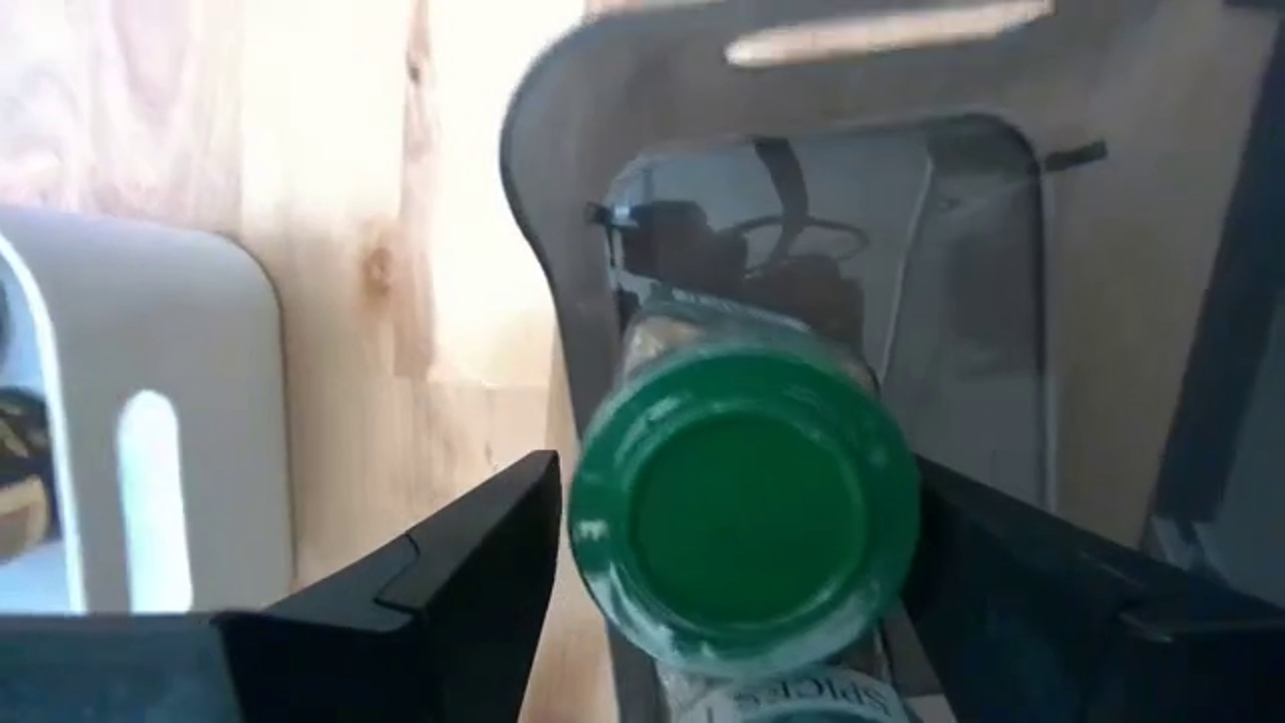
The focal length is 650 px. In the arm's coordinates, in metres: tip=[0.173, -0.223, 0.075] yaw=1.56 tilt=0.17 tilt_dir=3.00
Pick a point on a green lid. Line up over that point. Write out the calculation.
Green lid: at (743, 513)
Spot straight below the gripper: (707, 481)
Gap right in the image ≈ 0.001 m
Gap up in the image ≈ 0.009 m (measured in the arm's xy plane; from this camera angle, the point appears below the landing spot)
Image right, in the arm's axes = (cos(yaw), sin(yaw)) = (cos(1.56), sin(1.56)) = (0.011, 1.000)
Image up, in the arm's axes = (-sin(yaw), cos(yaw)) = (-1.000, 0.011)
Move = gap right × image right + gap up × image up = 0.001 × (0.011, 1.000) + 0.009 × (-1.000, 0.011) = (-0.009, 0.001) m
Goal = tip + move = (0.173, -0.223) + (-0.009, 0.001) = (0.164, -0.222) m
Distance to move = √((-0.009)² + 0.001²) = 0.009 m
Lined up already (within 0.02 m)? 0.009 < 0.02, so yes
